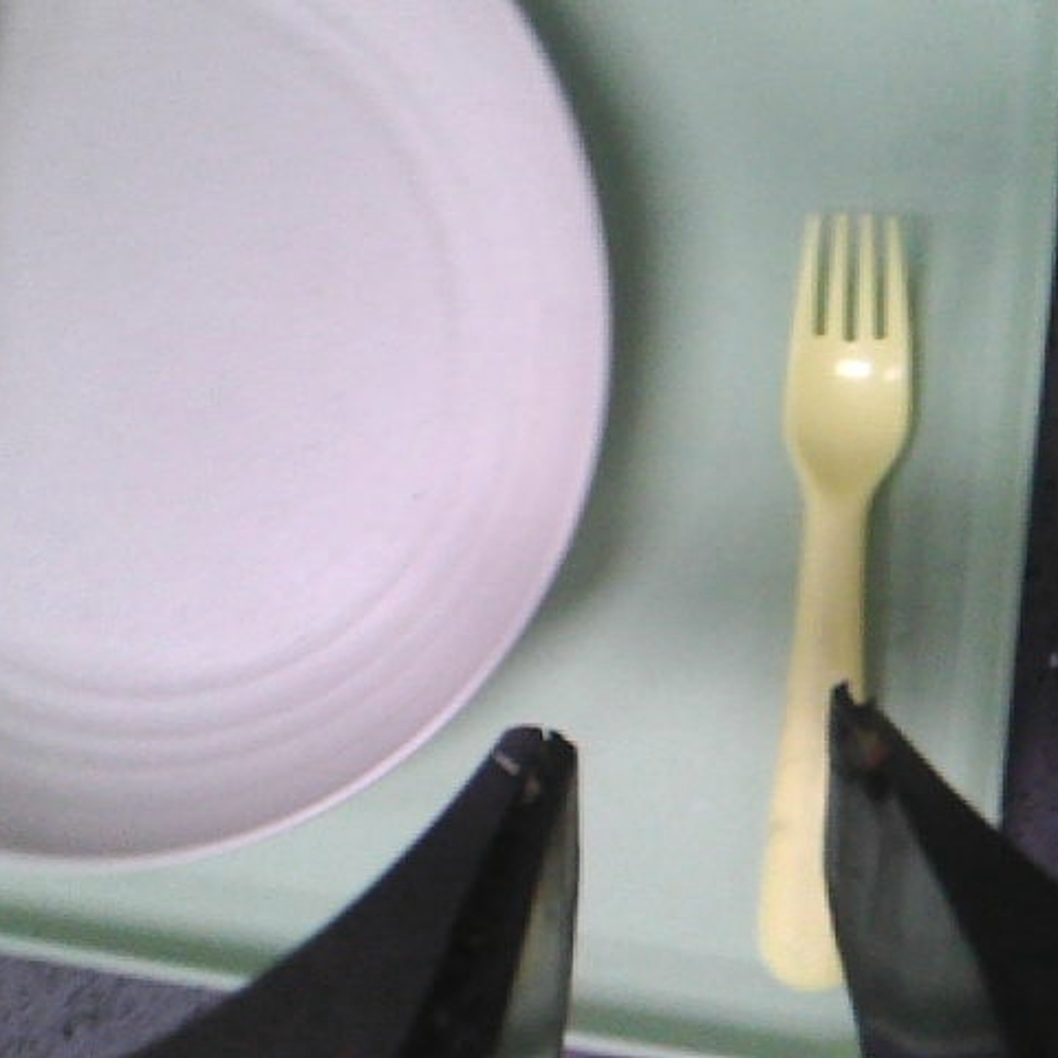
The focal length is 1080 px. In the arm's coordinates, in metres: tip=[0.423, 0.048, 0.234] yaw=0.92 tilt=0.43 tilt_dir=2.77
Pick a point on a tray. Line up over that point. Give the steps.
Tray: at (737, 120)
Going straight down, the gripper lands at: (767, 678)
Error right in the picture ≈ -0.003 m
Error up in the picture ≈ 0.117 m
Picture right, in the arm's axes = (cos(yaw), sin(yaw)) = (cos(0.92), sin(0.92)) = (0.606, 0.796)
Picture up, in the arm's axes = (-sin(yaw), cos(yaw)) = (-0.796, 0.606)
Move = error right × picture right + error up × picture up = -0.003 × (0.606, 0.796) + 0.117 × (-0.796, 0.606) = (-0.095, 0.069) m
Goal = tip + move = (0.423, 0.048) + (-0.095, 0.069) = (0.328, 0.117) m
Length of the move = √((-0.095)² + 0.069²) = 0.117 m
Lined up to begin with (within 0.02 m)? 0.117 ≥ 0.02, so no
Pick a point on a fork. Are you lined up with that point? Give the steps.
Fork: at (849, 347)
Going straight down, the gripper lands at: (767, 678)
Error right in the picture ≈ 0.019 m
Error up in the picture ≈ 0.069 m
Picture right, in the arm's axes = (cos(yaw), sin(yaw)) = (cos(0.92), sin(0.92)) = (0.606, 0.796)
Picture up, in the arm's axes = (-sin(yaw), cos(yaw)) = (-0.796, 0.606)
Move = error right × picture right + error up × picture up = 0.019 × (0.606, 0.796) + 0.069 × (-0.796, 0.606) = (-0.043, 0.057) m
Goal = tip + move = (0.423, 0.048) + (-0.043, 0.057) = (0.380, 0.105) m
Length of the move = √((-0.043)² + 0.057²) = 0.071 m
Lined up (within 0.02 m)? 0.071 ≥ 0.02, so no
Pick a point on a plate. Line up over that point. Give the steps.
Plate: at (292, 292)
Going straight down, the gripper lands at: (767, 678)
Error right in the picture ≈ -0.101 m
Error up in the picture ≈ 0.086 m
Picture right, in the arm's axes = (cos(yaw), sin(yaw)) = (cos(0.92), sin(0.92)) = (0.606, 0.796)
Picture up, in the arm's axes = (-sin(yaw), cos(yaw)) = (-0.796, 0.606)
Move = error right × picture right + error up × picture up = -0.101 × (0.606, 0.796) + 0.086 × (-0.796, 0.606) = (-0.130, -0.028) m
Goal = tip + move = (0.423, 0.048) + (-0.130, -0.028) = (0.293, 0.020) m
Length of the move = √((-0.130)² + (-0.028)²) = 0.133 m
Lined up to begin with (within 0.02 m)? 0.133 ≥ 0.02, so no
